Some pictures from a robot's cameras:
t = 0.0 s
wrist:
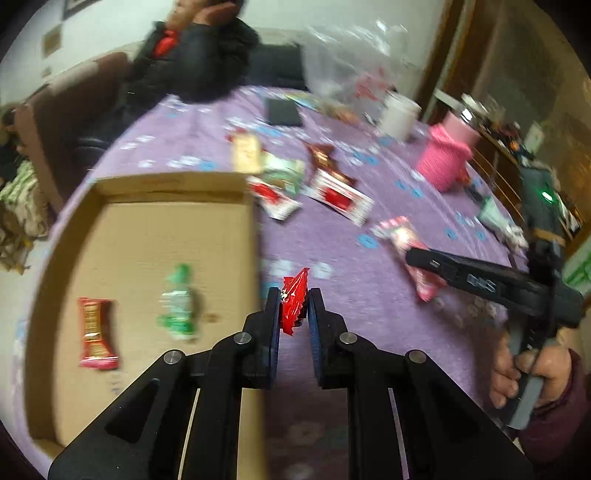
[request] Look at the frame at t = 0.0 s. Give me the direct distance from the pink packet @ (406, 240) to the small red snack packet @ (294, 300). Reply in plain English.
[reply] The distance is about 7 in.
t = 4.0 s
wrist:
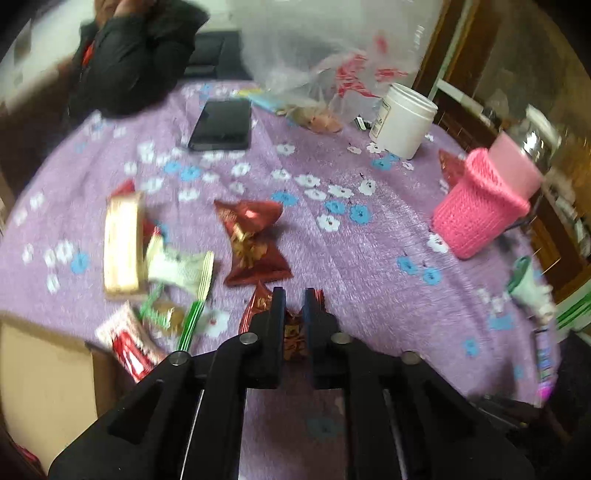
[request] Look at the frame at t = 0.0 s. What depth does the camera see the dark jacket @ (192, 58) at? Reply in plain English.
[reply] The dark jacket @ (192, 58) sits about 14 in away.
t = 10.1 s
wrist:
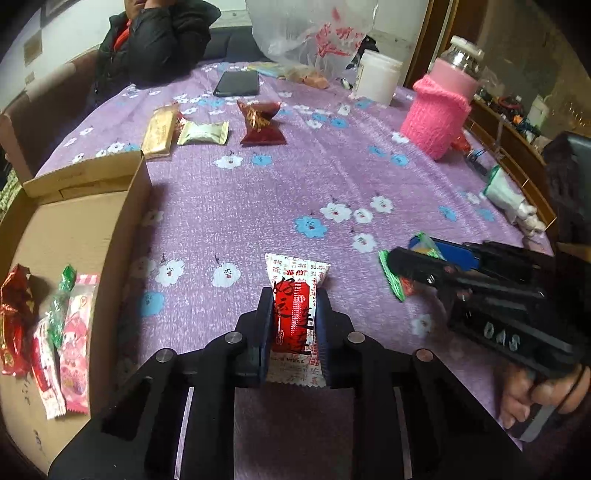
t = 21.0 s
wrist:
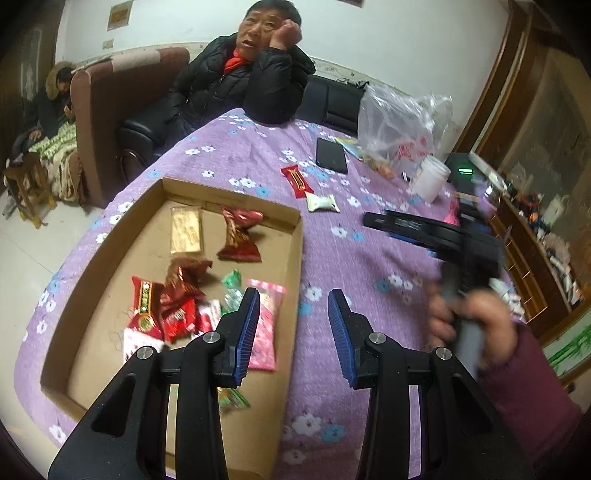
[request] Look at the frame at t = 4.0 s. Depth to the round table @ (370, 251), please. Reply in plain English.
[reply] It's 8 in away.
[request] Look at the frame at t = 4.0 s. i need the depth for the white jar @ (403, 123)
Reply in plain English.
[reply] Roughly 10 in from the viewpoint.
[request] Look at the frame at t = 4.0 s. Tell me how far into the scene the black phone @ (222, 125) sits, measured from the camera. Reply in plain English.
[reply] It's about 11 in away.
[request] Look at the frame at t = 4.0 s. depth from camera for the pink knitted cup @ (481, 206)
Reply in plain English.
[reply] Its depth is about 6 in.
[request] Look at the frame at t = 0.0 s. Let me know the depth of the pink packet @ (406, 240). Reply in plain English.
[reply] 9 in, roughly.
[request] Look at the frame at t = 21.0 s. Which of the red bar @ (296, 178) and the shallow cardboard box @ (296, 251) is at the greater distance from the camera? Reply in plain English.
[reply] That would be the red bar.
